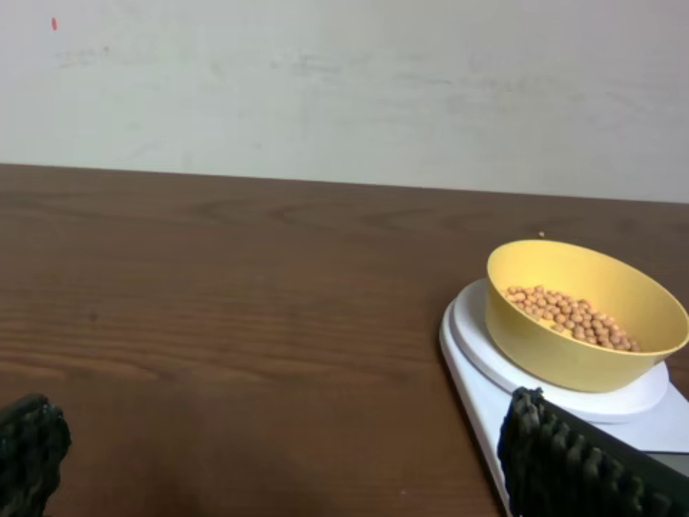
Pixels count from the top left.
Q: Determine the left-right offset of the pale yellow bowl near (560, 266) from the fingertips.
A. right 0.204 m
B. left 0.204 m
A: A
Q: What's the sideways correction so the jaws line up with the white scale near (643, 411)?
A. right 0.217 m
B. left 0.217 m
A: A
Q: Robot, how far forward along the approach axis is the pale yellow bowl from your fingertips?
A. 0.023 m
B. 0.239 m
C. 0.110 m
D. 0.050 m
A: B
